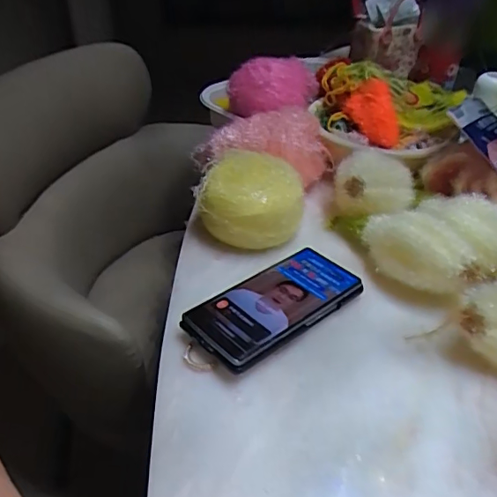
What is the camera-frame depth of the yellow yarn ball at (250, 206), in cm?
53.2
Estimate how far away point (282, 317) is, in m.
0.436
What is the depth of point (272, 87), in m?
0.669
